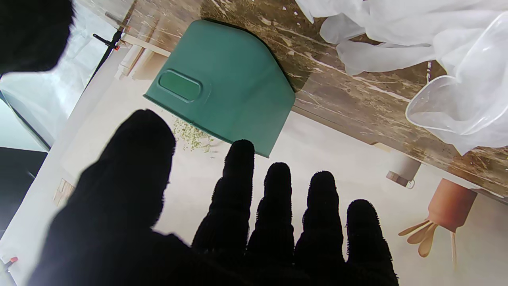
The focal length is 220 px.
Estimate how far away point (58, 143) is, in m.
0.972
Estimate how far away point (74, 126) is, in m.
0.960
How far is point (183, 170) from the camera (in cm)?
74.7
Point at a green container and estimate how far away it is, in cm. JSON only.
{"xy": [221, 86], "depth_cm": 28.0}
